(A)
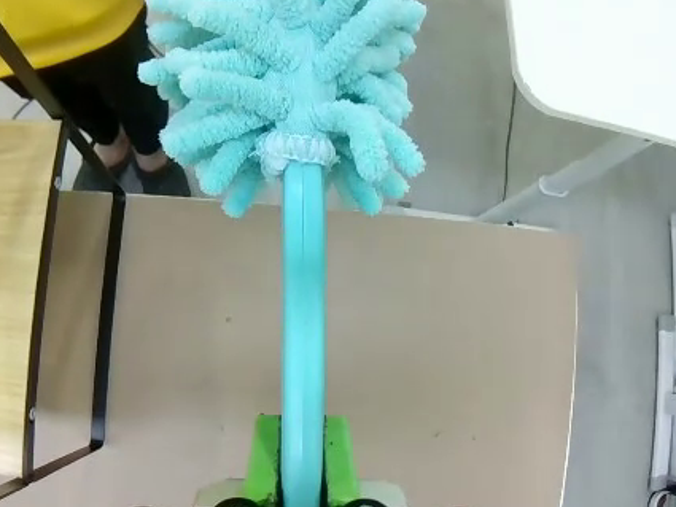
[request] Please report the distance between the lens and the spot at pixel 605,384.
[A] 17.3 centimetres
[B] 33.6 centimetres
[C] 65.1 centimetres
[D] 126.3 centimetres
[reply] [D]
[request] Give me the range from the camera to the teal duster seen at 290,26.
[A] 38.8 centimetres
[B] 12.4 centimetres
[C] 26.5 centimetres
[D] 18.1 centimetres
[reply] [B]
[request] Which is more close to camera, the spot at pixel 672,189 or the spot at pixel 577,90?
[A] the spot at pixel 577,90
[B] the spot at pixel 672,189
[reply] [A]
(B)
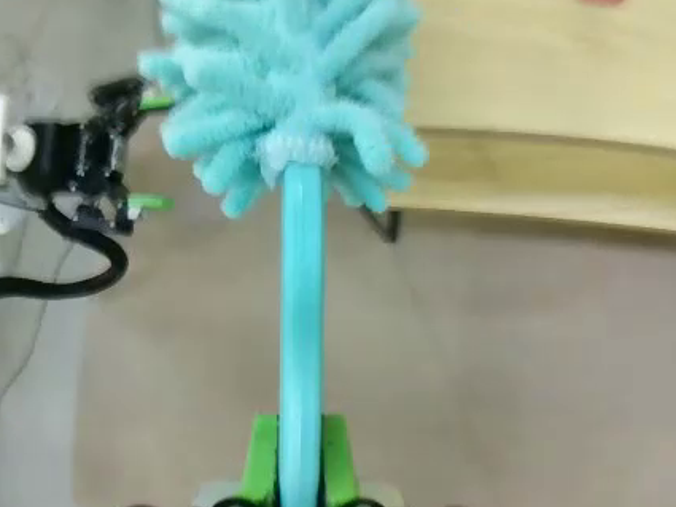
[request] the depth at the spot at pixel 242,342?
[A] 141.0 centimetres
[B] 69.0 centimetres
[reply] [B]
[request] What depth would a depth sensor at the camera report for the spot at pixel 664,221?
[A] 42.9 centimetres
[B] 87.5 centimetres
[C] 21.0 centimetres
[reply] [A]
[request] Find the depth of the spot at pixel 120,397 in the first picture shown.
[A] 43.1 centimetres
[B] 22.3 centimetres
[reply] [A]
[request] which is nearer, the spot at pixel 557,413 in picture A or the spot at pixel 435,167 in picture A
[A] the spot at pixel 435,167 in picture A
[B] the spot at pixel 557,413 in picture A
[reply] [B]
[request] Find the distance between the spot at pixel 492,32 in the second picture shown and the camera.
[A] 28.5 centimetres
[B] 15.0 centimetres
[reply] [A]
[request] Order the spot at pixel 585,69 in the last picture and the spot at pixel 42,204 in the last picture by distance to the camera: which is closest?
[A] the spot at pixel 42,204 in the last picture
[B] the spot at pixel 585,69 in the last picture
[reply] [B]
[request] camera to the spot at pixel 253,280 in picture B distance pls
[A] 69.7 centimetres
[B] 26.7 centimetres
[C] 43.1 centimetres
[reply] [A]
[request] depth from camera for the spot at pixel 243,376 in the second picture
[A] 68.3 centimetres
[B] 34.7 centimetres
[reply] [A]
